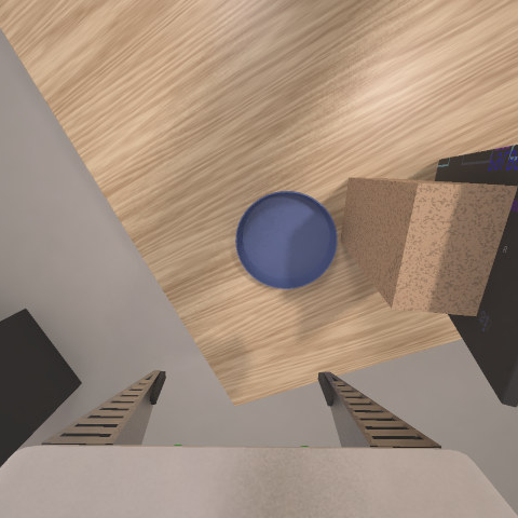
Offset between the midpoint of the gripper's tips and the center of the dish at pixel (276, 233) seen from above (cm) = 3.2
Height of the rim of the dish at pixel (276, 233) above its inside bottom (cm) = 1.6
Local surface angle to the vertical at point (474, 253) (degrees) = 90
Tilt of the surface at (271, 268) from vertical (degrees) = 90
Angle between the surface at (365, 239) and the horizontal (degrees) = 90
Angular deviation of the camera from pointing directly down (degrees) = 18
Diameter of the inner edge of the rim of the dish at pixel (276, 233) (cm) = 9.1
